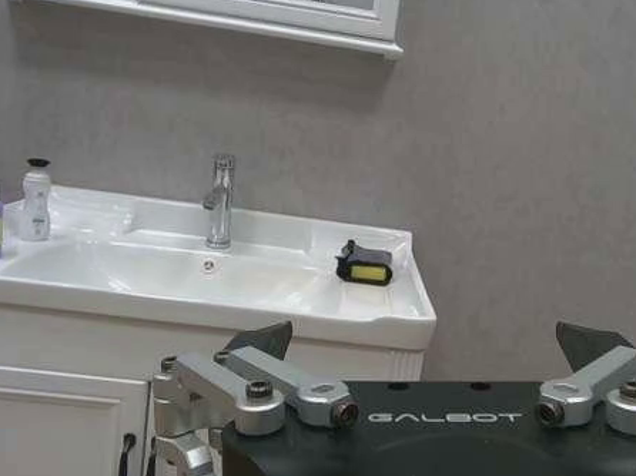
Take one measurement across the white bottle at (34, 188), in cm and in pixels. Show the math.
Real size ≈ 14.7 cm
Edge pixels: (33, 240), (36, 159)
Apparent size = sqrt((36 - 33)^2 + (240 - 159)^2) = 81 px
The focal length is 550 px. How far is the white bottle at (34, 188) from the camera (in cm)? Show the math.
Distance = focal length * real size / apparent size = 550 * 14.7 / 81 = 99.8 cm
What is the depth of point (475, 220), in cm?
121.5
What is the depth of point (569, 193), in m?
1.217
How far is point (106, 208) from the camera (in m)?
1.111
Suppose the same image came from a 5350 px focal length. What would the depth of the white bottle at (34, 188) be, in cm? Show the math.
Distance = focal length * real size / apparent size = 5350 * 14.7 / 81 = 970.9 cm
